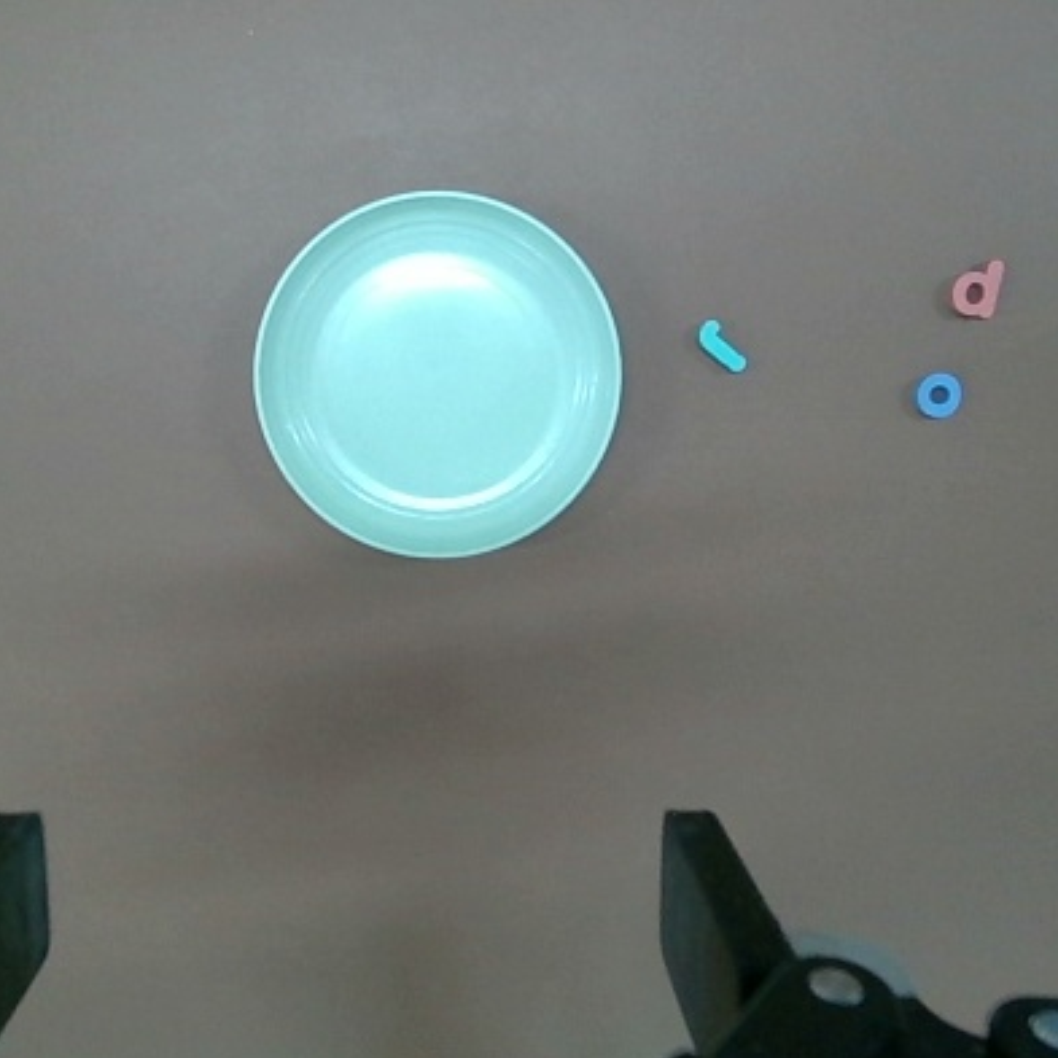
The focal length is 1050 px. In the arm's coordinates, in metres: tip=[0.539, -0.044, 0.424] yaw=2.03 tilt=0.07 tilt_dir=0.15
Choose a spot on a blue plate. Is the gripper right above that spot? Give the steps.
Blue plate: at (434, 362)
Going straight down, the gripper lands at: (420, 434)
Gap right in the picture: about 0.008 m
Gap up in the picture: about 0.039 m
Picture right, in the arm's axes = (cos(yaw), sin(yaw)) = (cos(2.03), sin(2.03)) = (-0.443, 0.896)
Picture up, in the arm's axes = (-sin(yaw), cos(yaw)) = (-0.896, -0.443)
Move = gap right * picture right + gap up * picture up = 0.008 * (-0.443, 0.896) + 0.039 * (-0.896, -0.443) = (-0.038, -0.010) m
Goal = tip + move = (0.539, -0.044) + (-0.038, -0.010) = (0.501, -0.054) m
Length of the move = sqrt((-0.038)^2 + (-0.010)^2) = 0.039 m
Lined up (within 0.02 m)? 0.039 >= 0.02, so no
